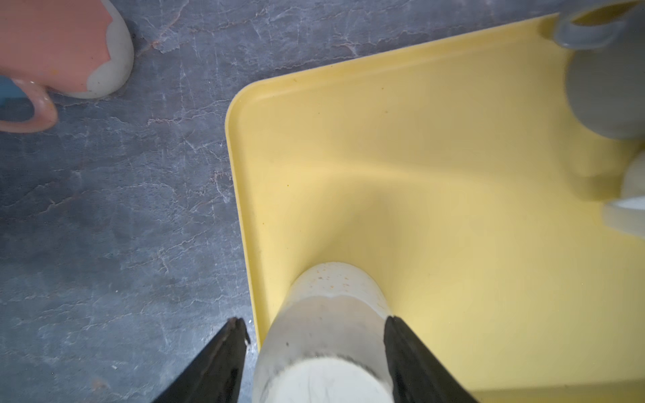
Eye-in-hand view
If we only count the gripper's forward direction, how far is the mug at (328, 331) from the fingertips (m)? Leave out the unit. 0.008
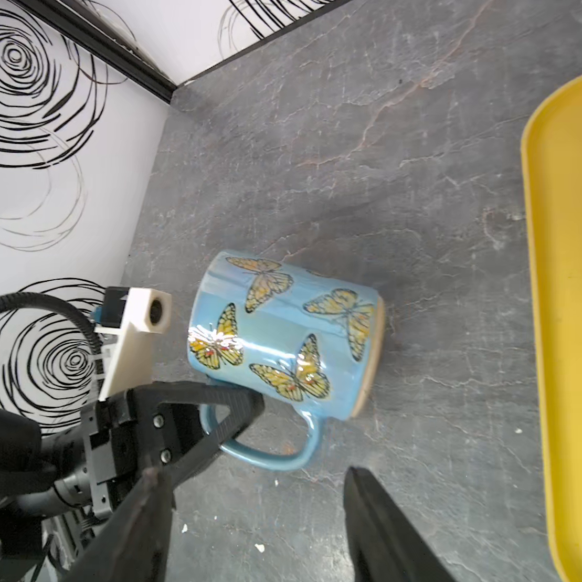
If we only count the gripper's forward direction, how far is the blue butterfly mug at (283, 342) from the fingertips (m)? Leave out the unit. 0.099
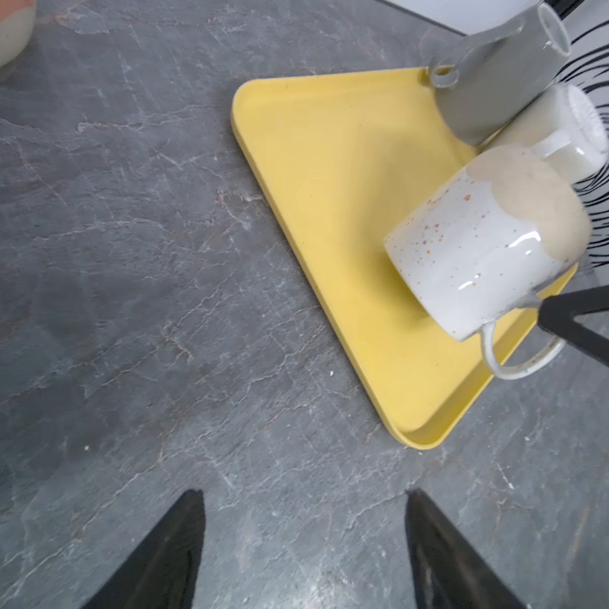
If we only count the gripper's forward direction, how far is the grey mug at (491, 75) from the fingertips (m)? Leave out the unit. 0.328
